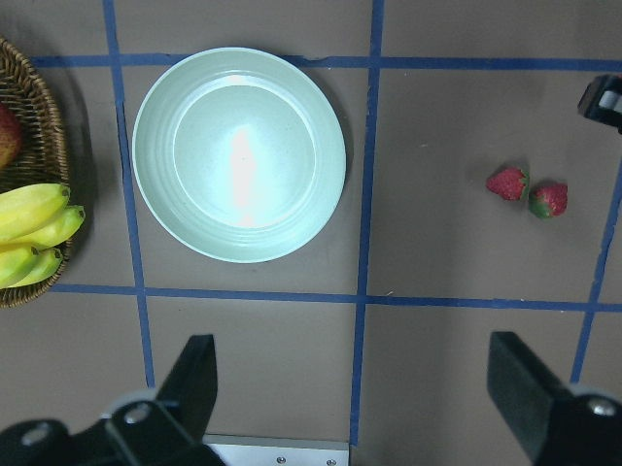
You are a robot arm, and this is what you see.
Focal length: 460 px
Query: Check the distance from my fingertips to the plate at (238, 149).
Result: 30.8 centimetres
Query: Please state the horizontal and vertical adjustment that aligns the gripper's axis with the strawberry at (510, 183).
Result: right: 15.5 centimetres, up: 2.9 centimetres
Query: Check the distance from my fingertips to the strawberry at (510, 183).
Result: 30.7 centimetres
